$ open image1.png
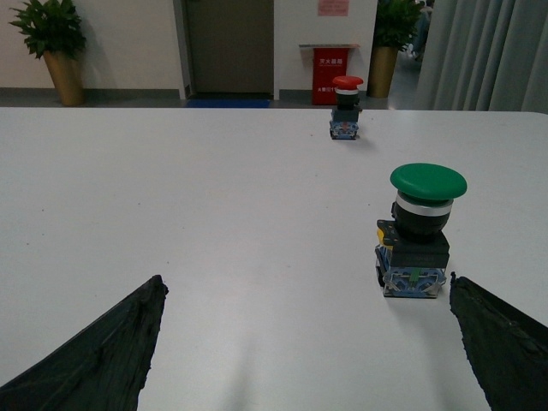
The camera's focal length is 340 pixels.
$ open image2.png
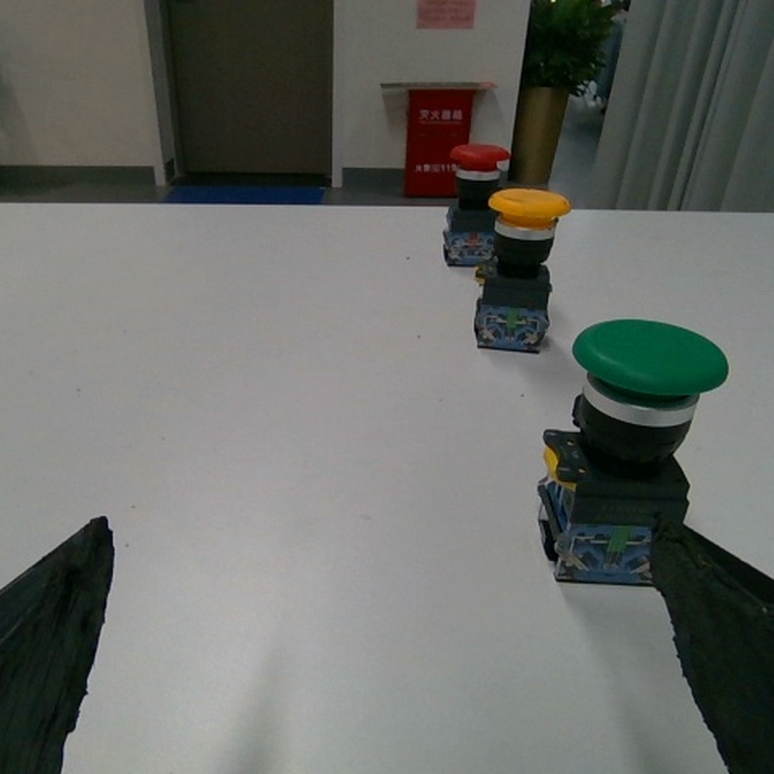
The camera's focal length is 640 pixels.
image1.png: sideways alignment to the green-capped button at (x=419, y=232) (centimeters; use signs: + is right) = 7.4
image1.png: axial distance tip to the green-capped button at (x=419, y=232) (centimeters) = 8.3
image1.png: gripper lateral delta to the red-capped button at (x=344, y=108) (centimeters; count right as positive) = 8.1
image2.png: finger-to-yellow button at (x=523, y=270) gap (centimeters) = 25.2
